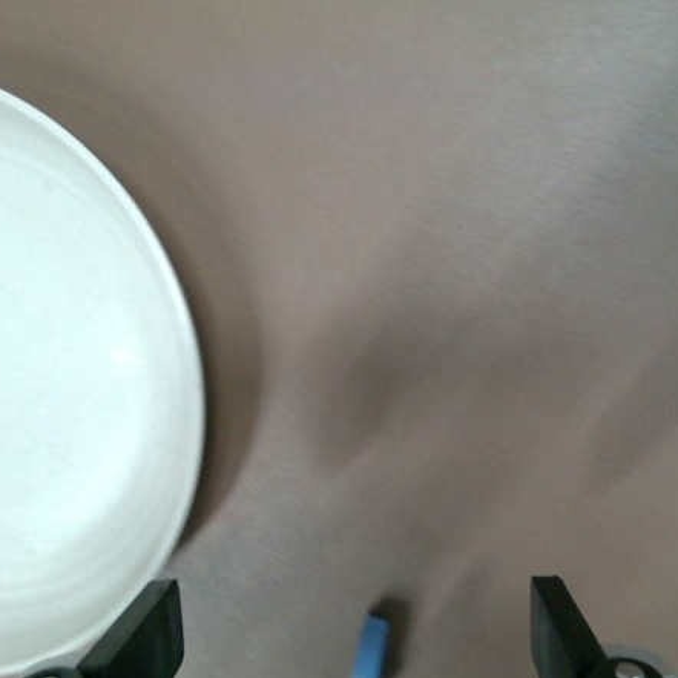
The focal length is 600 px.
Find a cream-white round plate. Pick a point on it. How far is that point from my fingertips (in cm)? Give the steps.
Where the fingertips would meet: at (356, 586), depth ~ 16.4 cm
Cream-white round plate: at (52, 402), depth ~ 20.7 cm
Forward = object depth - fingertip depth = 20.7 - 16.4 = 4.3 cm
Right of the fingertips ~ -11.0 cm
Down from the fingertips ~ -4.8 cm
Distance = sqrt(forward**2 + right**2 + down**2) = sqrt(4.3**2 + (-11.0)**2 + (-4.8)**2) = 12.7 cm
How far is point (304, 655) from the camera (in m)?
0.21
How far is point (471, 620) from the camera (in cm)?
20.6
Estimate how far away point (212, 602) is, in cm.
21.7
